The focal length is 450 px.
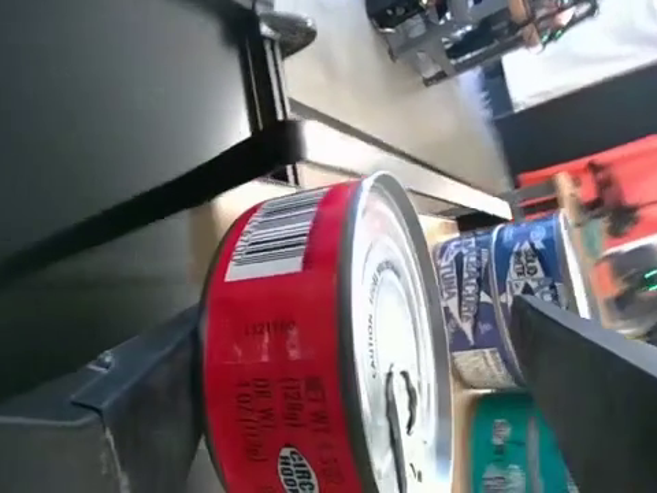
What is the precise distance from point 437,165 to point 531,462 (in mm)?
3030

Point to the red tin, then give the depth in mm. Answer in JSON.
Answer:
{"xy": [311, 358], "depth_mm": 78}

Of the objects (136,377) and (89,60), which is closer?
(136,377)

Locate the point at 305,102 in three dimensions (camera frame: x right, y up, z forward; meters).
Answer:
(-0.098, 0.635, 1.953)

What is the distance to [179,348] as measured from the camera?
80mm

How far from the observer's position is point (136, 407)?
0.067 m

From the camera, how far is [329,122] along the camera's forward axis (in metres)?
2.108

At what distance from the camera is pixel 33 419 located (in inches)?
2.02

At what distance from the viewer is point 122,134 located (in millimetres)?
273

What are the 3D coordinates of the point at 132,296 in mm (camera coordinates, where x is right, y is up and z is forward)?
(-112, -29, 256)

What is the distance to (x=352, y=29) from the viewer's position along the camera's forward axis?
251.0cm

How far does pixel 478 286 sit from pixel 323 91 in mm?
2040

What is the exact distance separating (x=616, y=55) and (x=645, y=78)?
292mm

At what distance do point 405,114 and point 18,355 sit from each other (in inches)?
113.28

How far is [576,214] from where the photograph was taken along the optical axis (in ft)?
7.616

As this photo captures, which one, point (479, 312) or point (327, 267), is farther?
point (479, 312)

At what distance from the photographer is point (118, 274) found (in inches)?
9.91

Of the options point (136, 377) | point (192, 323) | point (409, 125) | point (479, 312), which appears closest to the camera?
point (136, 377)
